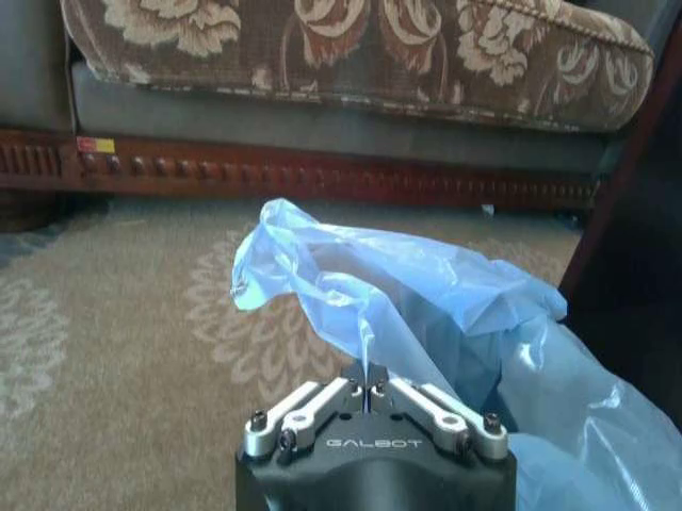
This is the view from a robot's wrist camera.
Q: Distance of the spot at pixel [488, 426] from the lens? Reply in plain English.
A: Roughly 12.4 cm from the viewpoint.
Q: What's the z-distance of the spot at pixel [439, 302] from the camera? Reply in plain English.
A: I'd say 25.8 cm.
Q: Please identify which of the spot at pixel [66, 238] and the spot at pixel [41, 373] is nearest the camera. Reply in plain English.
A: It's the spot at pixel [41, 373].
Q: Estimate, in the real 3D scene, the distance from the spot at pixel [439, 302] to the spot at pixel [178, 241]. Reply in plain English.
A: Looks like 64.0 cm.
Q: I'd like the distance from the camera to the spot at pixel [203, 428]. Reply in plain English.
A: That's 46.9 cm.
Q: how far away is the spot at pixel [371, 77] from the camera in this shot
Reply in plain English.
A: Depth: 64.7 cm.
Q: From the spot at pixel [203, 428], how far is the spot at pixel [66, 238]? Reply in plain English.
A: My estimate is 45.2 cm.
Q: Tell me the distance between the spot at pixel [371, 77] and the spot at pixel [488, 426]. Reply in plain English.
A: Approximately 60.3 cm.
